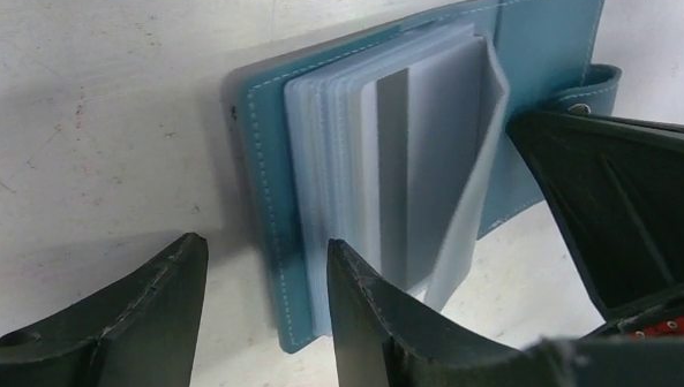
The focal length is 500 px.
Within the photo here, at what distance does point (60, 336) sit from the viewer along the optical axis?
70 millimetres

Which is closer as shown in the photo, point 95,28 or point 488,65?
point 95,28

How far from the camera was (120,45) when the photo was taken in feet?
0.37

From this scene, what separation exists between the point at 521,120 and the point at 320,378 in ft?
0.44

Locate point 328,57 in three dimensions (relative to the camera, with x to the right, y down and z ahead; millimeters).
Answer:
(-4, -40, 146)

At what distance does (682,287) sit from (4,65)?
0.627 ft

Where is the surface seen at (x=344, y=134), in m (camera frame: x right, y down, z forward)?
(0.000, -0.017, 0.146)

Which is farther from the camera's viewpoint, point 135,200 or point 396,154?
point 396,154

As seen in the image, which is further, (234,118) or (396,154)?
(396,154)

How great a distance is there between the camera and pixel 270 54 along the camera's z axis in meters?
0.14

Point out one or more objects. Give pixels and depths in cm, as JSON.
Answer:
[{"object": "teal cover", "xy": [545, 14], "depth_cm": 19.4}]

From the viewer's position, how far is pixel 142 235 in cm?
13.6

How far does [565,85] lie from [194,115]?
159mm

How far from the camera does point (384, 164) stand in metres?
0.16

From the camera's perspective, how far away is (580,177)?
0.19 metres

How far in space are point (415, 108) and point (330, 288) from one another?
6.3 centimetres

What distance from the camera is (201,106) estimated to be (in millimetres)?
131

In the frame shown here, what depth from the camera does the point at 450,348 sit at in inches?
2.83
